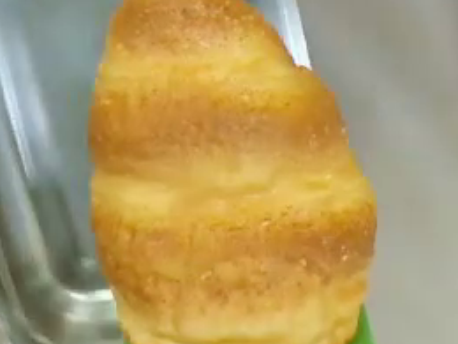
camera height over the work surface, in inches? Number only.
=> 10.4
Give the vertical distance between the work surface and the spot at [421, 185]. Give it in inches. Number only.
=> 0.0
